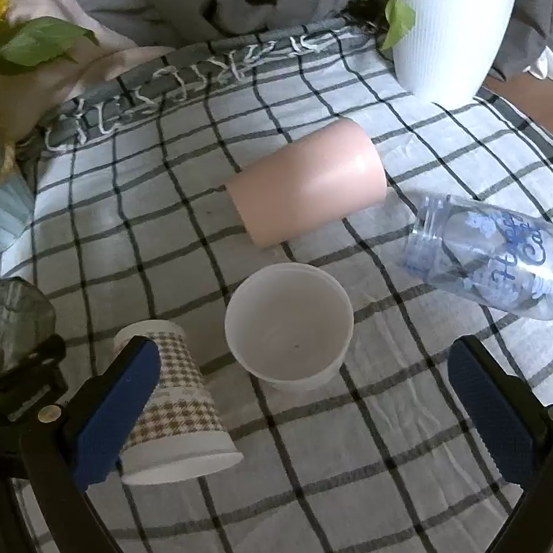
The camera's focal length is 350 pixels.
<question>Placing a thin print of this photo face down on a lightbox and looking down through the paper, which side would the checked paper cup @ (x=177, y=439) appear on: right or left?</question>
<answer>Right</answer>
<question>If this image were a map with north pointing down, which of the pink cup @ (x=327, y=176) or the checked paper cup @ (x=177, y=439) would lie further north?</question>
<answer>The checked paper cup</answer>
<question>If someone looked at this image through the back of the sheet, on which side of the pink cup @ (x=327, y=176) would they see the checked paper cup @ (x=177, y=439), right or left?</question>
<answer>Right</answer>
